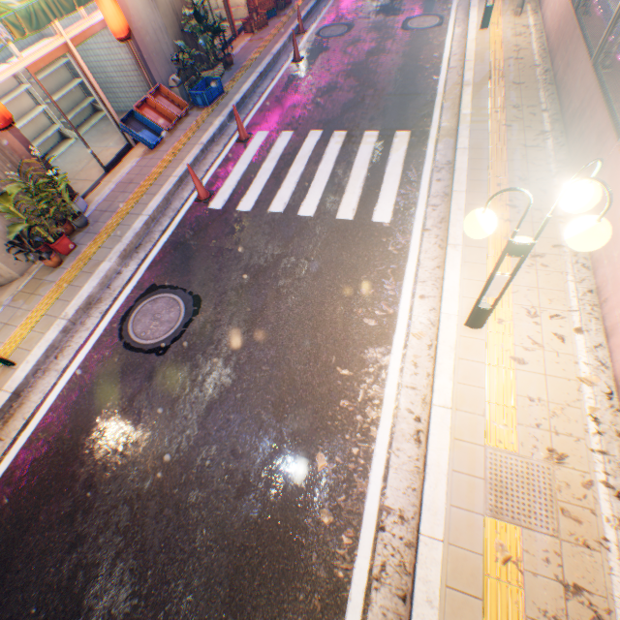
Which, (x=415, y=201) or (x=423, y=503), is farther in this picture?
(x=415, y=201)

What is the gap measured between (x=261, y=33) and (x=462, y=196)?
12062 mm

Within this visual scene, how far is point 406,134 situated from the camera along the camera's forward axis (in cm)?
746

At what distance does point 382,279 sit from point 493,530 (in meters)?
3.54

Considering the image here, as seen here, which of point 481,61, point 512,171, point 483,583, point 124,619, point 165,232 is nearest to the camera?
point 483,583

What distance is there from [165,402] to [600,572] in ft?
17.4

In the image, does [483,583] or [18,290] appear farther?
[18,290]

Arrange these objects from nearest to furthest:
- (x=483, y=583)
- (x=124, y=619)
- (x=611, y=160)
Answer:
(x=483, y=583)
(x=124, y=619)
(x=611, y=160)

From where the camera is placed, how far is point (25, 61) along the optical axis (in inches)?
243

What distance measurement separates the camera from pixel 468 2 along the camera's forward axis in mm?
11266

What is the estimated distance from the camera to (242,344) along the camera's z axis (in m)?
5.02

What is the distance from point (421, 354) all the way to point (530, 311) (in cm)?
160

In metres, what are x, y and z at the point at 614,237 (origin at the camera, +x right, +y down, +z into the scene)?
(4.02, -0.95, 4.09)

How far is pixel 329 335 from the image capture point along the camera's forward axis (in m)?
4.86

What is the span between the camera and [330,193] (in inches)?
264

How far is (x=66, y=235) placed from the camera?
253 inches

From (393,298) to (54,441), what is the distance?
5601 mm

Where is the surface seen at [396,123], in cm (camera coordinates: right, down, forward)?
(217, -468, 777)

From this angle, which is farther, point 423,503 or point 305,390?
point 305,390

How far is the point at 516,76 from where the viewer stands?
771cm

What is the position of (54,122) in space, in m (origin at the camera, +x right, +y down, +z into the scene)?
(-7.78, -5.72, 9.45)

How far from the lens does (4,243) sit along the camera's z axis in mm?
6062

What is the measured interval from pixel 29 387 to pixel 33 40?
392 inches
